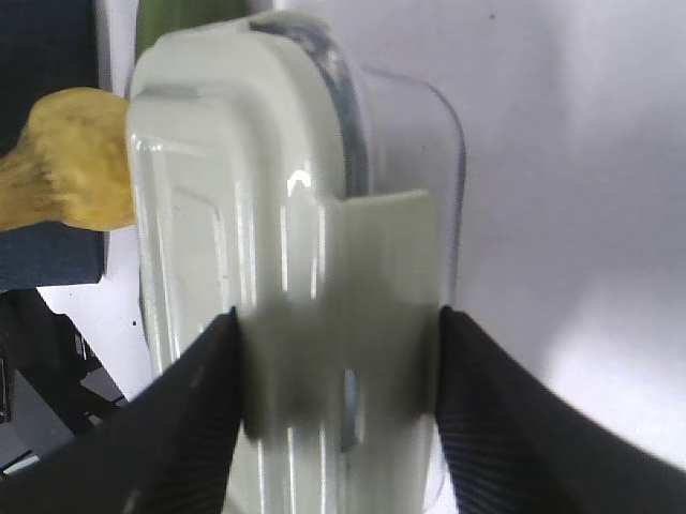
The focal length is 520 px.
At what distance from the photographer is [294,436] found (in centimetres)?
11.3

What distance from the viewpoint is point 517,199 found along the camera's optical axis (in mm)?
133

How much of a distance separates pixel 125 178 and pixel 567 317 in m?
0.191

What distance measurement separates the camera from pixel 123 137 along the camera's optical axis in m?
0.235

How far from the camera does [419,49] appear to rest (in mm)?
146

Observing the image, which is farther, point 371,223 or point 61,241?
point 61,241

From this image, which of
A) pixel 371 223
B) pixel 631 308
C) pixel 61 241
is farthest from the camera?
pixel 61 241

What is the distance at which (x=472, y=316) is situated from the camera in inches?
5.91

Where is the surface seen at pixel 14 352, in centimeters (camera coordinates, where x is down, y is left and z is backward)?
(12.1, 34.6, -55.5)

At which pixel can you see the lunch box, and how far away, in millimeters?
(247, 182), 108 millimeters

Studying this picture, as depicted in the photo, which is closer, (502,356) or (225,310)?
(502,356)

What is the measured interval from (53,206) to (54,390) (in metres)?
0.427

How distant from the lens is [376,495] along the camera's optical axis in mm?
109

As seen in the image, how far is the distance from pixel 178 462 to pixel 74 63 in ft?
0.930

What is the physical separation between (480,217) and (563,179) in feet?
0.081

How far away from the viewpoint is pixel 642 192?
11.2 cm

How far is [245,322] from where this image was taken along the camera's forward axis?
0.376 feet

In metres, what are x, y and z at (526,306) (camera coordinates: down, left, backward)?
(0.018, -0.047, -0.137)
